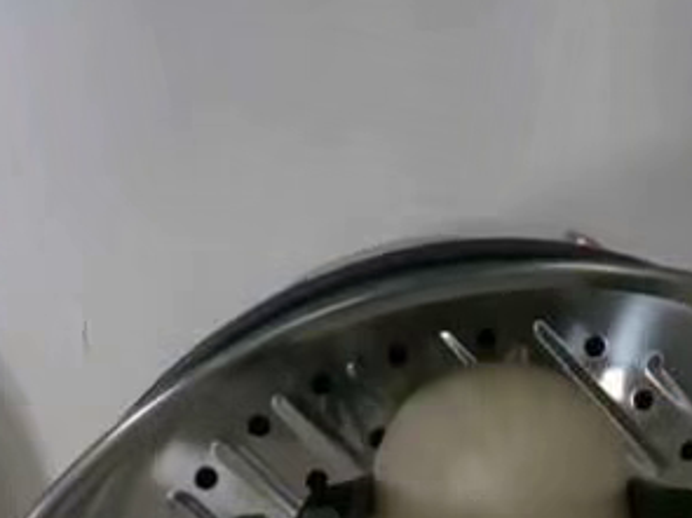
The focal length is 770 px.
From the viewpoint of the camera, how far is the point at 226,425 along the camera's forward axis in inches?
9.19

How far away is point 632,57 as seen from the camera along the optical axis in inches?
14.72

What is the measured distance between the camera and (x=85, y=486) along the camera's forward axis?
0.183 meters

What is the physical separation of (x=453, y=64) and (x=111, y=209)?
17.5 cm

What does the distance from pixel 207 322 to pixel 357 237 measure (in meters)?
0.082

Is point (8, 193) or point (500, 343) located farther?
point (8, 193)

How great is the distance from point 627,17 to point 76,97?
26.4cm

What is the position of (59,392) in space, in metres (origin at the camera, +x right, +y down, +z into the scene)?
(-0.133, 0.064, 0.383)

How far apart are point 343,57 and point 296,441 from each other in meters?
0.203

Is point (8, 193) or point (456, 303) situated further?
point (8, 193)

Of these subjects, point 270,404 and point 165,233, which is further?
point 165,233

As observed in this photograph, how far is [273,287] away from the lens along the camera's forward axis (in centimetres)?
38.0

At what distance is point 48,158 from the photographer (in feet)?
1.236

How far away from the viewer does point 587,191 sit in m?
0.377

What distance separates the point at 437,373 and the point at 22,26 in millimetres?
256

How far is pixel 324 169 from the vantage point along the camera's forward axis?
0.377 meters

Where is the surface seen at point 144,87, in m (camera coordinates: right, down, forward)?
(-0.090, -0.077, 0.375)

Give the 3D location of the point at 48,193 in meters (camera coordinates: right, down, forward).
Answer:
(-0.133, -0.029, 0.378)

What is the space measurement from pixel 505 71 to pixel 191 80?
0.485ft

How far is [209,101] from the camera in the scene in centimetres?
37.6

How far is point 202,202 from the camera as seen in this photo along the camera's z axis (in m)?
0.378
